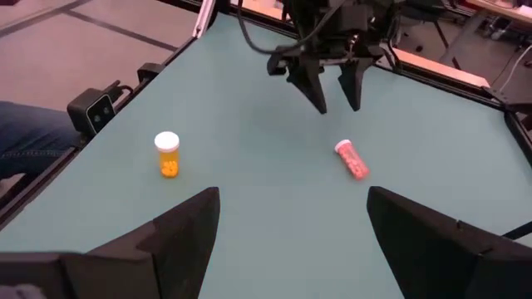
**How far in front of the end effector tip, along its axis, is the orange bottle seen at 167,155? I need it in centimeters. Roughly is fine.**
around 19 cm

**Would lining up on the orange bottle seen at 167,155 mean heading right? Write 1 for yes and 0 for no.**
0

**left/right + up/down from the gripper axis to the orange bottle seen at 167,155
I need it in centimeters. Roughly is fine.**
left: 13 cm, down: 6 cm

